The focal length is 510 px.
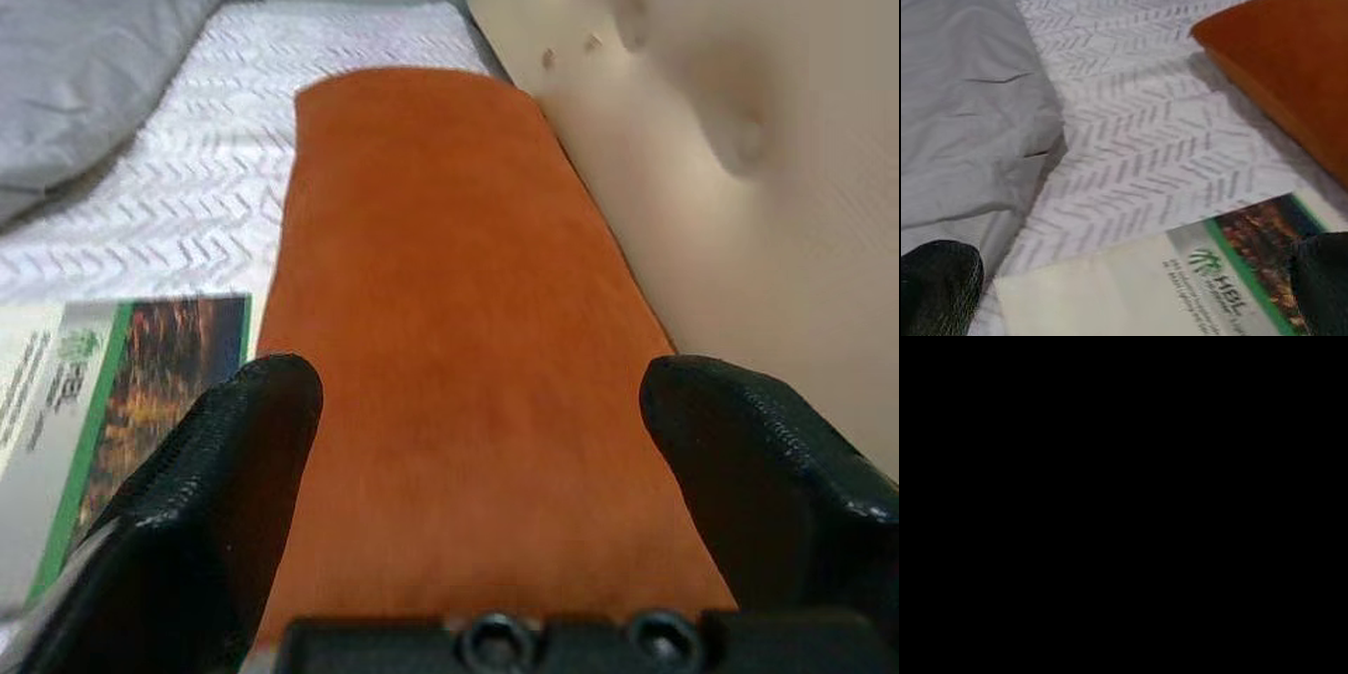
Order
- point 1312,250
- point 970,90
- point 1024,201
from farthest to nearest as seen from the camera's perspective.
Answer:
1. point 970,90
2. point 1024,201
3. point 1312,250

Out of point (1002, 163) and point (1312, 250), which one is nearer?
point (1312, 250)

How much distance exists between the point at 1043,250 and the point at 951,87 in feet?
0.84

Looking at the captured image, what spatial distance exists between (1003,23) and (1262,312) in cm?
51.3

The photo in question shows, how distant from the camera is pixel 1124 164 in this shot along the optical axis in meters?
0.48

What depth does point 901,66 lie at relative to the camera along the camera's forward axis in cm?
58.9

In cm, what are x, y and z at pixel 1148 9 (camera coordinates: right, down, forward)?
(3.4, -23.1, 75.8)

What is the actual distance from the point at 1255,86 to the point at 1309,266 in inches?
16.85

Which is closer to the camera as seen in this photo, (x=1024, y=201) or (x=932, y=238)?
(x=932, y=238)

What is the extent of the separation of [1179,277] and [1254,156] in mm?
167

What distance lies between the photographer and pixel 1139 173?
1.525ft

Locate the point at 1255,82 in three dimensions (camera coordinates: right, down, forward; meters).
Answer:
(0.125, -0.081, 0.496)

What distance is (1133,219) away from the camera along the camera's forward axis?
41.7 centimetres

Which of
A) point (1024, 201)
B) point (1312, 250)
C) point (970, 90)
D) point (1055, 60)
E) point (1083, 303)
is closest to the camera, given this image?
point (1312, 250)

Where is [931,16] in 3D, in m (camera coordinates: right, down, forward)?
(-0.265, -0.206, 0.692)

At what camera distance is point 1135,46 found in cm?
66.7

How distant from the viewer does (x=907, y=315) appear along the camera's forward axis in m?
0.07

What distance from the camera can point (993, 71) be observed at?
0.57 meters

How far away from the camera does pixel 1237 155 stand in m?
0.48

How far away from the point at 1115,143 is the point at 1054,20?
0.31 m

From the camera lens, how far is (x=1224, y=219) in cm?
41.1

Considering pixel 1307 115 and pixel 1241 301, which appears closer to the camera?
pixel 1241 301

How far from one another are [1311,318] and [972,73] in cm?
53.7
